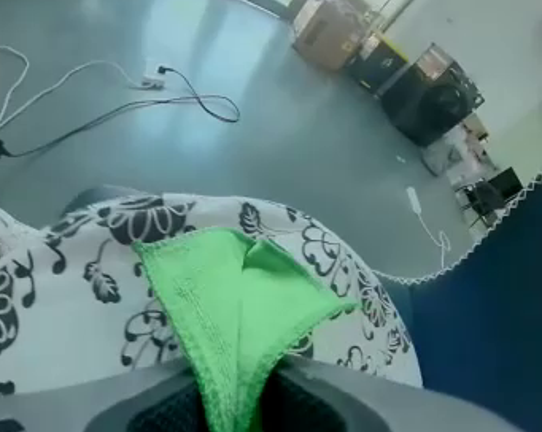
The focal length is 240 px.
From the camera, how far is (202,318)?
0.08 m

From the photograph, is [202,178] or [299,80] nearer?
[202,178]

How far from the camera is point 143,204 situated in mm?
148

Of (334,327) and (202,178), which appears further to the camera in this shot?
(202,178)

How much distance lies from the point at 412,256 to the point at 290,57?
170.4 cm

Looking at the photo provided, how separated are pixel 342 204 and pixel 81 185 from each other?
3.287 feet

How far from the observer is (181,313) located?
8.1cm

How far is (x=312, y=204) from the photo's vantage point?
972mm

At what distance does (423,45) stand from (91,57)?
9.945 feet

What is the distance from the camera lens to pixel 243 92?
3.752 feet

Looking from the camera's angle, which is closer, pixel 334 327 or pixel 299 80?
pixel 334 327

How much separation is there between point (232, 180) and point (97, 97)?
0.59 metres

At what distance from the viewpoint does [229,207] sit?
6.79 inches

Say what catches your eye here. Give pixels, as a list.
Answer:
- green cloth [234, 296]

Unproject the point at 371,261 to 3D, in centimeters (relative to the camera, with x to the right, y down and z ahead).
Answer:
(43.6, 19.1, 99.9)

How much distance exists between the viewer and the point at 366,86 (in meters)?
2.44

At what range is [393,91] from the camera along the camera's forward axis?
2376 mm

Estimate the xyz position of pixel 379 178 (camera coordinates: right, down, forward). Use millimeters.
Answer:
(667, -234, 1433)
